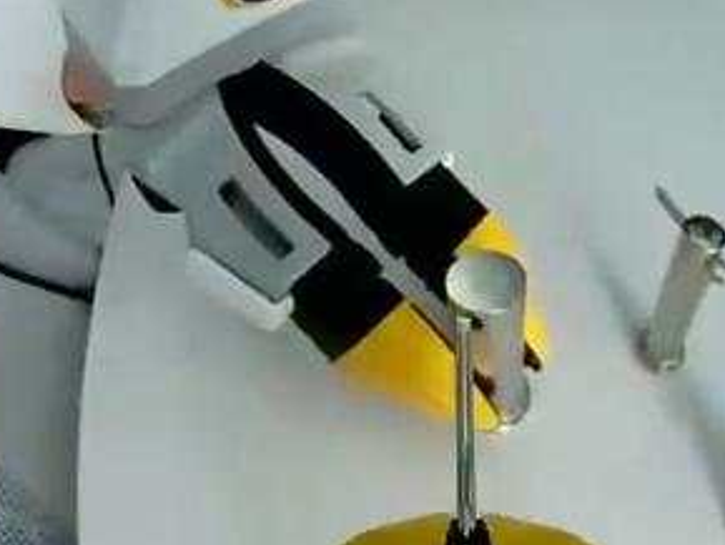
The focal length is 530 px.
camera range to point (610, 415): 0.157 m.
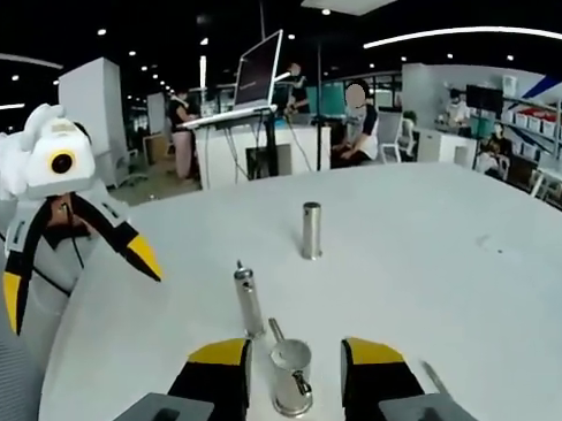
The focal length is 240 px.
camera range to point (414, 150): 3.158 m.
